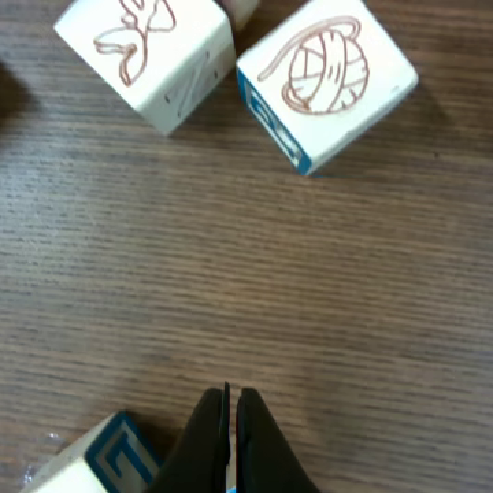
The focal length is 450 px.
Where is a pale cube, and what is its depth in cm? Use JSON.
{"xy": [327, 76], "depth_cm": 9.9}
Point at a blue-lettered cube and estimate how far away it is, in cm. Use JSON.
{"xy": [108, 463], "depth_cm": 11.4}
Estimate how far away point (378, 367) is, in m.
0.130
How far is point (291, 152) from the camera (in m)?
0.117
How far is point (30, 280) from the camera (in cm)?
13.8
